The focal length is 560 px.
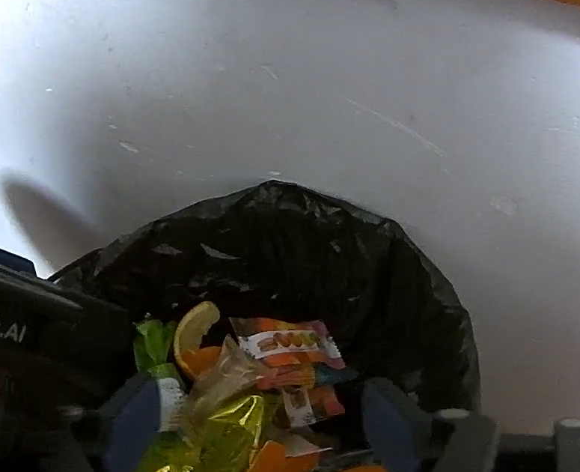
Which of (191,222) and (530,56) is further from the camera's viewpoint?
(191,222)

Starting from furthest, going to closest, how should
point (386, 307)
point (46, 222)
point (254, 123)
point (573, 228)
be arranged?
point (46, 222)
point (386, 307)
point (254, 123)
point (573, 228)

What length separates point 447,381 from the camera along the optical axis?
0.307 m

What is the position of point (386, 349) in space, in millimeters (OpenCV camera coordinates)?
(67, 78, 375)

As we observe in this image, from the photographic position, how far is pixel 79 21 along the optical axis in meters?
0.305

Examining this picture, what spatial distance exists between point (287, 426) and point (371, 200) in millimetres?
172

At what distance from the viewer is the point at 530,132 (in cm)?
24.9

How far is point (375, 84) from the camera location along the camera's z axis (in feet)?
0.875

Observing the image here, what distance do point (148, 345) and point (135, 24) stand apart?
20.8cm

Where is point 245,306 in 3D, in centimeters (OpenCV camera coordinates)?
(-3.3, 5.3, 41.5)

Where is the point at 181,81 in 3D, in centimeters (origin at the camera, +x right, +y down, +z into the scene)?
(-6.3, -9.1, 31.6)

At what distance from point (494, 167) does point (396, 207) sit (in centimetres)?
7.1

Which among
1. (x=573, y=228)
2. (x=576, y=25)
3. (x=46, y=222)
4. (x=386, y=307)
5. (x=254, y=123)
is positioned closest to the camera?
(x=576, y=25)

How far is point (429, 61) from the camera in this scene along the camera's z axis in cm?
24.4

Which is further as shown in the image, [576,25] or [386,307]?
[386,307]

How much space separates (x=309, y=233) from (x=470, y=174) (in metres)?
0.117

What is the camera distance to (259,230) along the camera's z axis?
0.369 metres

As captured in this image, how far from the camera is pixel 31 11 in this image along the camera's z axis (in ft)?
1.018

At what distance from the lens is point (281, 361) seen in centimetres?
37.2

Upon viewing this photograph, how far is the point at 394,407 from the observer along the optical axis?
110 mm

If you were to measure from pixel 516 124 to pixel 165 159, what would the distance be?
0.772 feet

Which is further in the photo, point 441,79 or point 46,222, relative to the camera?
point 46,222

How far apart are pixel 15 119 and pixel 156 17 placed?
0.205 meters
